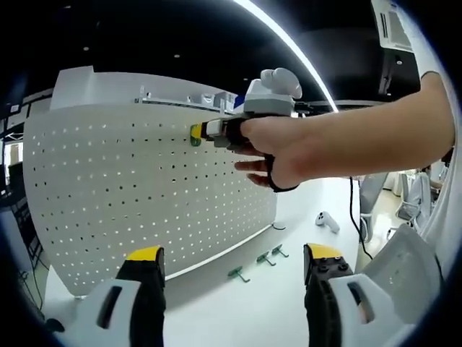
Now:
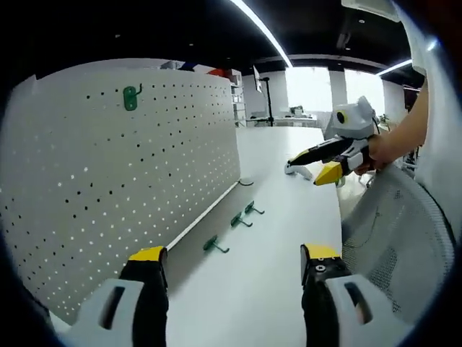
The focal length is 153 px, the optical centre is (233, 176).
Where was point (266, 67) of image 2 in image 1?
[314, 111]
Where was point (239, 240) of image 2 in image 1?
[261, 274]
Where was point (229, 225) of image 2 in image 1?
[255, 260]
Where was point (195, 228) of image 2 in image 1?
[224, 256]
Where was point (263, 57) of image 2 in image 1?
[311, 101]
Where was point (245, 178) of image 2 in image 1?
[279, 222]
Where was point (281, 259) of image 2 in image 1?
[292, 297]
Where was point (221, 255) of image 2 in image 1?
[242, 283]
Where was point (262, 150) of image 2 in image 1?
[299, 197]
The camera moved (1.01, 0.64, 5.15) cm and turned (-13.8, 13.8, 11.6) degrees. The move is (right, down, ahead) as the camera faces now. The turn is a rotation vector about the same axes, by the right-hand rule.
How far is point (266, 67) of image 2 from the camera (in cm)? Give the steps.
Match in image 1: (314, 111)
Lens distortion: too large to triangulate
Depth ~ 431.6 cm
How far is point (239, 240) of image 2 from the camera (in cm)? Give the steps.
Match in image 1: (261, 274)
Lens distortion: too large to triangulate
Depth ~ 31.4 cm
